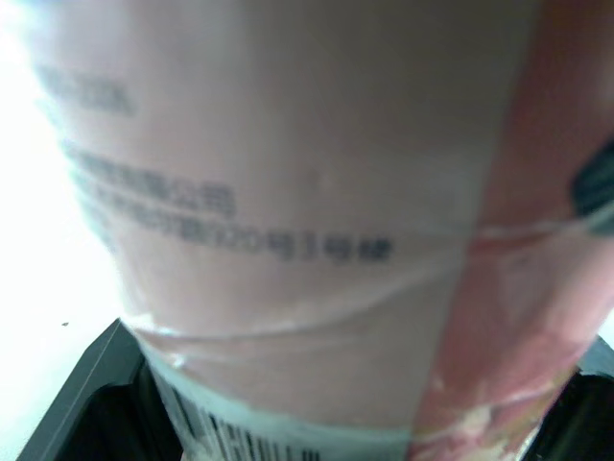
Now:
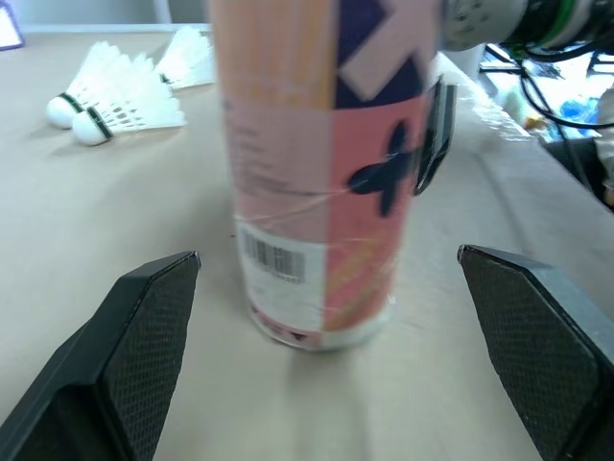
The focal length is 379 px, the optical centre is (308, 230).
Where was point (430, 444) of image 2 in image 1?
out of view
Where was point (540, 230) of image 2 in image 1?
out of view
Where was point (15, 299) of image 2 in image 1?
out of view
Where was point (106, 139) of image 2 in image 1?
out of view
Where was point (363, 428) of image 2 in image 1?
out of view
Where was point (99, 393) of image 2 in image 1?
on the gripper
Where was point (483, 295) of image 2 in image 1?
on the gripper
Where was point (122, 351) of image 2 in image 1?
on the gripper
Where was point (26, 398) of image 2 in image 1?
on the gripper
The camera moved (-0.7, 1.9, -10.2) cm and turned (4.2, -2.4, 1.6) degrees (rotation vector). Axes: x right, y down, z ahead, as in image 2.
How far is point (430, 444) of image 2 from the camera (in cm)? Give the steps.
Same point in image 1: out of view, so can't triangulate
Estimated depth ≈ 12.1 cm
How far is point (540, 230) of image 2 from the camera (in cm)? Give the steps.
Same point in image 1: out of view, so can't triangulate
Estimated depth ≈ 21.0 cm
